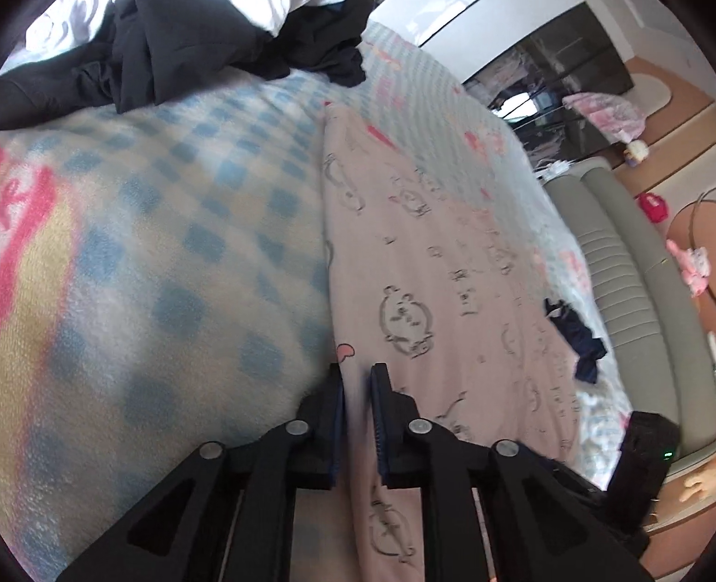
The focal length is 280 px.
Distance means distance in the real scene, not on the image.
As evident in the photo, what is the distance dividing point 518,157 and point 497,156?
8.56 inches

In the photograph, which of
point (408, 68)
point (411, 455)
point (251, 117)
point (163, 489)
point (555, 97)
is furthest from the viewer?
point (555, 97)

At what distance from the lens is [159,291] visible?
0.218ft

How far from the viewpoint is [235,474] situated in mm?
57

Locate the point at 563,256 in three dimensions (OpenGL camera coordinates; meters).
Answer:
(0.624, 0.108, -0.696)

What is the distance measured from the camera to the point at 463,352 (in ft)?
0.572

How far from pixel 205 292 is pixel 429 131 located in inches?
20.57

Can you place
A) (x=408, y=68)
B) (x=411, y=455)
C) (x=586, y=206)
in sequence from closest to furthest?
1. (x=411, y=455)
2. (x=408, y=68)
3. (x=586, y=206)

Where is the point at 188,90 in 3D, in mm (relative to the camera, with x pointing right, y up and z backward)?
(-117, 141, -134)

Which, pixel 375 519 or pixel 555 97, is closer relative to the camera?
pixel 375 519

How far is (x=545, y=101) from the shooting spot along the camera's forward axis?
139.9 centimetres

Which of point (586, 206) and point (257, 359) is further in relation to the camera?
point (586, 206)

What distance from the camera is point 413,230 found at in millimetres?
209

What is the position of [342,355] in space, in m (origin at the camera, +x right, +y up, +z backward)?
(-0.006, -0.025, -0.111)

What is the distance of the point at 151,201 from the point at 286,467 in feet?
0.306

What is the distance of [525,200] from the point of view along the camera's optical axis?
76.6 cm

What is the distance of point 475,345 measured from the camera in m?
0.187

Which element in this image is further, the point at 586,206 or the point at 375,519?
the point at 586,206

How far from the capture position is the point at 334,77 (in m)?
0.299

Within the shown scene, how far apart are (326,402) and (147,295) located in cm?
6.6

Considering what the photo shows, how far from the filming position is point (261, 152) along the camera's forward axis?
0.467 ft

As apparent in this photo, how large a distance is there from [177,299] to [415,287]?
0.444 feet

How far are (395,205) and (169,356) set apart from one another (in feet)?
0.620
